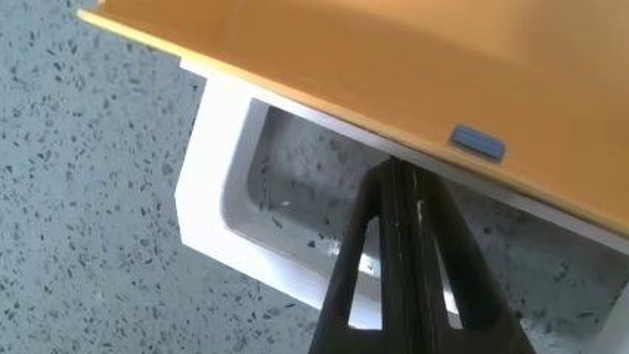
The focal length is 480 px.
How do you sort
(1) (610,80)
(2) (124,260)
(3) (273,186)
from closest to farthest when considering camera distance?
(1) (610,80) < (3) (273,186) < (2) (124,260)

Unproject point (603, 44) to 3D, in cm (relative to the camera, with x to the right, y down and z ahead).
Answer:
(7.7, -3.6, 12.3)

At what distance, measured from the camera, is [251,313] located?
0.626 ft

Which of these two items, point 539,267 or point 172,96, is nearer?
point 539,267

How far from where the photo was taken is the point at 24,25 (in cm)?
20.9

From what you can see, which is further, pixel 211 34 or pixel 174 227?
pixel 174 227

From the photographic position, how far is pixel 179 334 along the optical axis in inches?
7.96

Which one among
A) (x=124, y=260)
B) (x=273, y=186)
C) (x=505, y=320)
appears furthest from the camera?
(x=124, y=260)

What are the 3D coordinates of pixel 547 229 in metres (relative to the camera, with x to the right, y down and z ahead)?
(0.078, 0.018, 0.154)

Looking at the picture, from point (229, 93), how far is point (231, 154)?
0.70 inches

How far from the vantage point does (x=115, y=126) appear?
201 mm

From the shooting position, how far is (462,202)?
0.162 metres

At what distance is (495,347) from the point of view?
0.234 feet

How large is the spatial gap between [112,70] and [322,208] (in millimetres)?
100

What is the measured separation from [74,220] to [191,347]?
0.240 feet

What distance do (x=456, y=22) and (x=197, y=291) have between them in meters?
0.141

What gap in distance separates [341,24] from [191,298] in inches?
4.86

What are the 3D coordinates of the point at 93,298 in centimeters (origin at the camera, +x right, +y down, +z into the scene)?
(-9.4, 5.3, 21.4)

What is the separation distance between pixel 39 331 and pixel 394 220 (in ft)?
0.652

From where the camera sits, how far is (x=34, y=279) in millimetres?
222

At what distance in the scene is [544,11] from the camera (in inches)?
5.01

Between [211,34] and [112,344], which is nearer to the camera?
[211,34]

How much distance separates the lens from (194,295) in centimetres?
19.8
